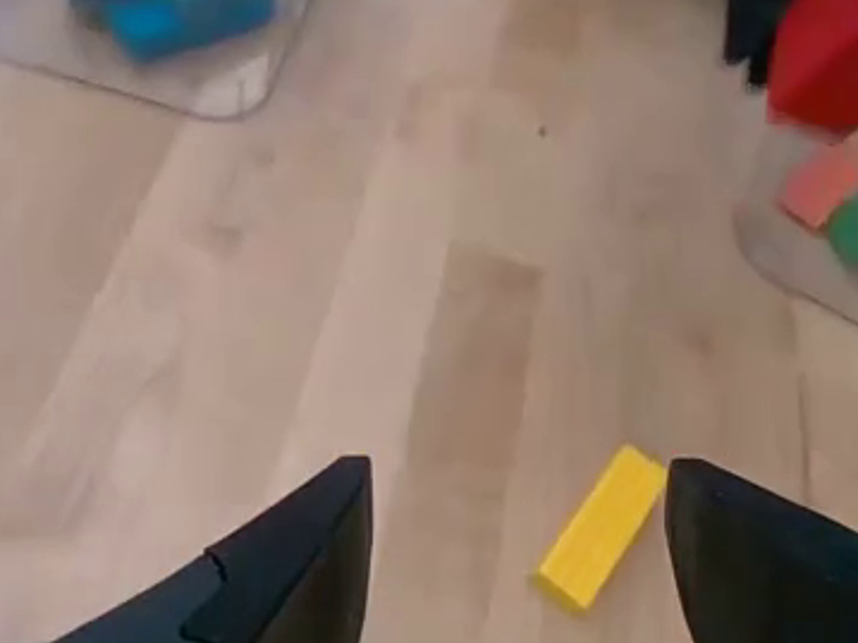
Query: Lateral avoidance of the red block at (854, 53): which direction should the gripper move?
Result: left
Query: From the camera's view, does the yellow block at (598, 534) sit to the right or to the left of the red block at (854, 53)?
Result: left
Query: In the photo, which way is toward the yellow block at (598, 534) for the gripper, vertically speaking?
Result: down
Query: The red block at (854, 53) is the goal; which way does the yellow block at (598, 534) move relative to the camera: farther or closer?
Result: closer
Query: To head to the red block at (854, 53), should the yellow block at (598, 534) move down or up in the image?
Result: up
